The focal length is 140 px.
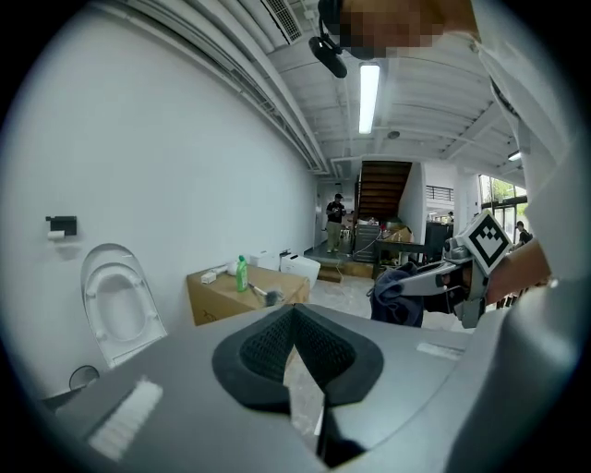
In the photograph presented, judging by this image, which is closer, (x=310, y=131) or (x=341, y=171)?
(x=310, y=131)

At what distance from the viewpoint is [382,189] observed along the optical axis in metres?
3.644

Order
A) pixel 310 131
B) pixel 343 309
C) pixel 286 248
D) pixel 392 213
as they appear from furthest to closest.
pixel 392 213, pixel 286 248, pixel 310 131, pixel 343 309

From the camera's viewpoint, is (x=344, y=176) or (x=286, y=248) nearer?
(x=286, y=248)

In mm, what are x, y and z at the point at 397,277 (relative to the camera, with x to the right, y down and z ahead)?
(158, 66, 181)

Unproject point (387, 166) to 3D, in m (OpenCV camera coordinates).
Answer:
(2.389, -1.773, 2.999)

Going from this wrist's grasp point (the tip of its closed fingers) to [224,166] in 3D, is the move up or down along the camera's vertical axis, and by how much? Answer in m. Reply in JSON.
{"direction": "up", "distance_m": 0.714}

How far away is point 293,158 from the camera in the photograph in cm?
253.2

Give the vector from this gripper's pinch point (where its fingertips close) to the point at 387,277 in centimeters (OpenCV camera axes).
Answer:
(13.3, 1.2, 7.5)

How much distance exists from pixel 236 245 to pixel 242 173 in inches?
31.31

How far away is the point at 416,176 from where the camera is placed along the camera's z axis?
260.1cm

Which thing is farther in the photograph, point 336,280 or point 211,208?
point 336,280

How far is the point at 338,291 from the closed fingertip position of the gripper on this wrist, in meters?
2.420

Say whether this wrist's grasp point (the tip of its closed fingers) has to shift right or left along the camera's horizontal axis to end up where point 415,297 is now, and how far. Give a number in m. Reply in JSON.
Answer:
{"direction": "right", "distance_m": 0.168}

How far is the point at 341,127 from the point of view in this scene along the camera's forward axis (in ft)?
6.940

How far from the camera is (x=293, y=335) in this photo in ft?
0.302

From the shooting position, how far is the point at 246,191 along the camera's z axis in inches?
58.70

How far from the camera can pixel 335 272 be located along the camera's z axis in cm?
284.8

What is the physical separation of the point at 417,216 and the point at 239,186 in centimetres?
372.7

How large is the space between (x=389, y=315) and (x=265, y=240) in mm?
1832

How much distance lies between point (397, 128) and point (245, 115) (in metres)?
2.252

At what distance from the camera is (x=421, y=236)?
2.475m

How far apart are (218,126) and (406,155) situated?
3470mm

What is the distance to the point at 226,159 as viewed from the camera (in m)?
1.184

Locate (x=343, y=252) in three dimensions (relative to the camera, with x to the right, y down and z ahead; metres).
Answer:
(1.335, 0.488, 3.729)

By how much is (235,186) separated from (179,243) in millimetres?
789

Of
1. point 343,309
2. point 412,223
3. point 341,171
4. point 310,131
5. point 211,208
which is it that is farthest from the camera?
point 341,171
